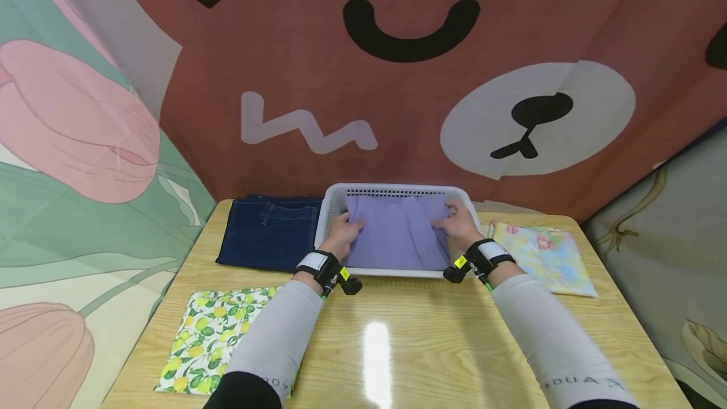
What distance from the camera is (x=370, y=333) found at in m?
0.529

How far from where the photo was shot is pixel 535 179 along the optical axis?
62.0 cm

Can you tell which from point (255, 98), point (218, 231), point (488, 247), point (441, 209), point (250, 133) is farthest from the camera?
point (218, 231)

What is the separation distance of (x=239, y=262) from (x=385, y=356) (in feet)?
1.256

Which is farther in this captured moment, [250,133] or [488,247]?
[250,133]

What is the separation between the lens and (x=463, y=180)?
637mm

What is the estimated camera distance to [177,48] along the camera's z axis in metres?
0.427

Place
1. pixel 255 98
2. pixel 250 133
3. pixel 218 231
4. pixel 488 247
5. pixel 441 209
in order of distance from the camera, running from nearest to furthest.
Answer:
pixel 488 247 → pixel 255 98 → pixel 250 133 → pixel 441 209 → pixel 218 231

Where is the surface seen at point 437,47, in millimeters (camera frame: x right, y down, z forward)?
(113, -258, 395)

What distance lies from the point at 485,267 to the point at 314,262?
277mm

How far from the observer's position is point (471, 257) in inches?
18.05

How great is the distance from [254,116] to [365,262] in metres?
0.399

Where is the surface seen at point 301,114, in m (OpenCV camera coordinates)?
(-0.115, -0.195, 0.520)

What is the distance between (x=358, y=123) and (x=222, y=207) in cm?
47.4

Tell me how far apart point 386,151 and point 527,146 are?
0.287 m

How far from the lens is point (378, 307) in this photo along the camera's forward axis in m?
0.565

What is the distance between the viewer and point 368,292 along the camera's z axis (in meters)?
0.588

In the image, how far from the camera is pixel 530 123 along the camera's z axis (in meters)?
0.509

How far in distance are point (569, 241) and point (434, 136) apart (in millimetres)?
451

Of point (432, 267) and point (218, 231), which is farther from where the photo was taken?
point (218, 231)

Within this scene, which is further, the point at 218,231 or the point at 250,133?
the point at 218,231

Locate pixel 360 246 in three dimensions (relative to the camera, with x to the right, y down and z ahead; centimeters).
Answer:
(0.0, 9.9, 57.4)

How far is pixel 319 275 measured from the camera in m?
0.424
